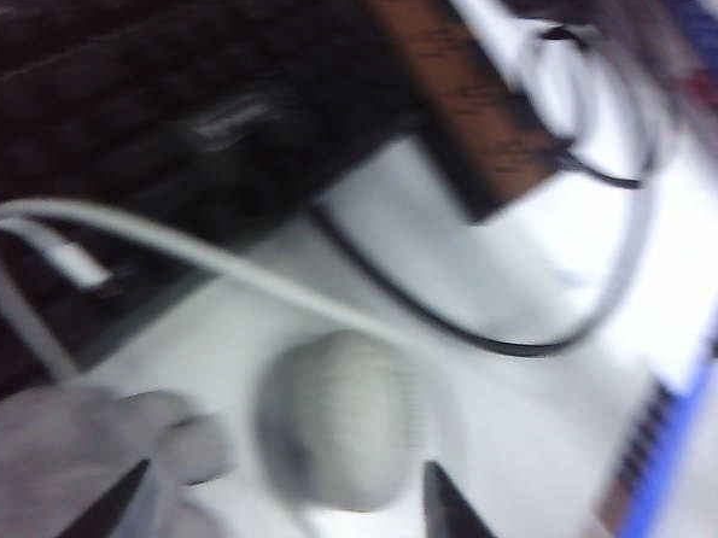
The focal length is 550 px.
Input: Would the gripper still be short of the brown power strip after advancing 7 in in the direction it points? (yes/no)
Output: Yes.
Input: The brown power strip, left or right of the fingertips, and how much, in inches?
Output: Right 3.9 in.
